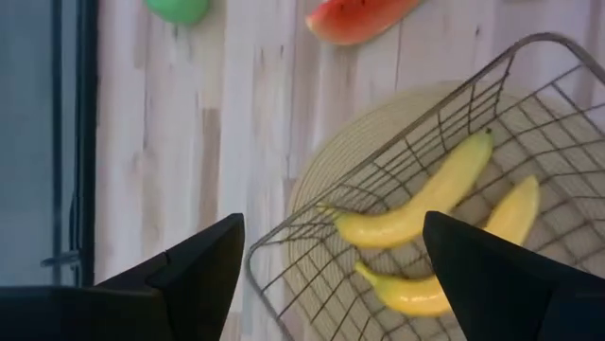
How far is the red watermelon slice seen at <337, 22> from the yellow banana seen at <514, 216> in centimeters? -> 24.2 centimetres
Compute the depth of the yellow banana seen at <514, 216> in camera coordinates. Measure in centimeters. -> 27.0 centimetres
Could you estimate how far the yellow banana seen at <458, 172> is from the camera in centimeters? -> 28.3 centimetres
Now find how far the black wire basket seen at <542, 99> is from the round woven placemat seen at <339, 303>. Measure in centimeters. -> 30.3 centimetres
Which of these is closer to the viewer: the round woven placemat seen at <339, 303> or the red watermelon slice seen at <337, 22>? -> The red watermelon slice
